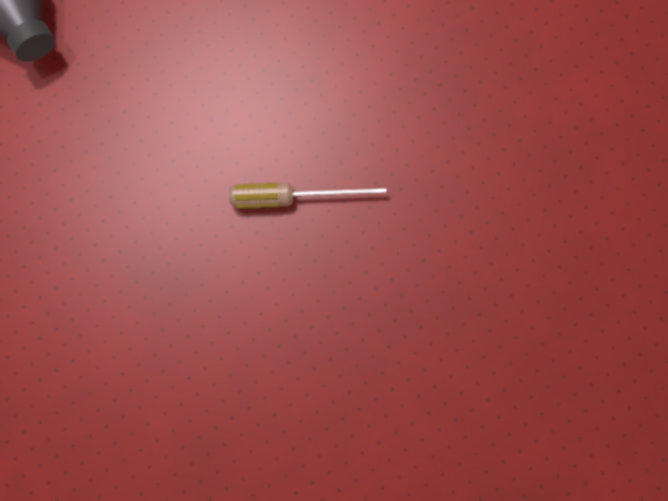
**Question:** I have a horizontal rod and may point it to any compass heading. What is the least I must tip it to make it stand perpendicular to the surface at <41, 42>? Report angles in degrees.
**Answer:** 0 deg.

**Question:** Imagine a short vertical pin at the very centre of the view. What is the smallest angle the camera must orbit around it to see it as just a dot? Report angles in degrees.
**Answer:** 11 deg.

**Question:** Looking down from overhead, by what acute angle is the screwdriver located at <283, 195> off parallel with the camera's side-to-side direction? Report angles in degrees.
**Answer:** 1 deg.

